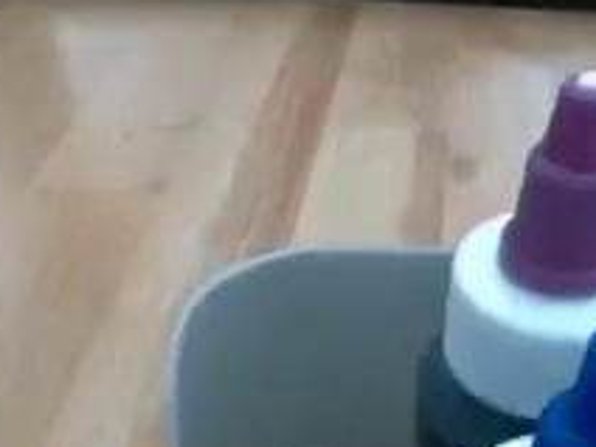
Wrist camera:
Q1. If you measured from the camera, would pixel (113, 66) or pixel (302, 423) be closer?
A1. pixel (302, 423)

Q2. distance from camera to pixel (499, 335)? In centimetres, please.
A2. roughly 10.7 cm

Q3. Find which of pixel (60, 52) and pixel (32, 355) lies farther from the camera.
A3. pixel (60, 52)

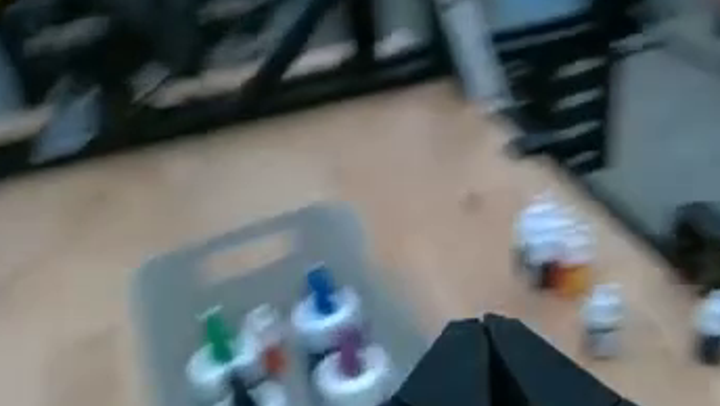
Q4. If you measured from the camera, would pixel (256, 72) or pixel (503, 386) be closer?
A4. pixel (503, 386)

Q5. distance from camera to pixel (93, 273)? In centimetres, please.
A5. roughly 55.0 cm

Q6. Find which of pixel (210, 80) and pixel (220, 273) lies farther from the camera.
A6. pixel (210, 80)

